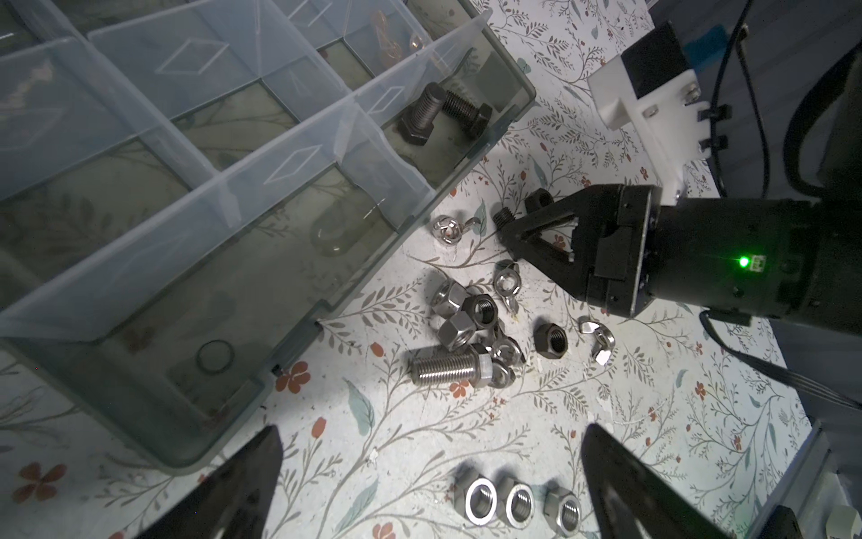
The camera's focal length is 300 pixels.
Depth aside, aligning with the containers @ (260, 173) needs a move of 7.5 cm to the left and 6.3 cm up.
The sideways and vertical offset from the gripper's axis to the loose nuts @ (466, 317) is 2.3 cm to the right and 2.5 cm down.
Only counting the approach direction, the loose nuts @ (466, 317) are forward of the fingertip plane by 9.6 cm.
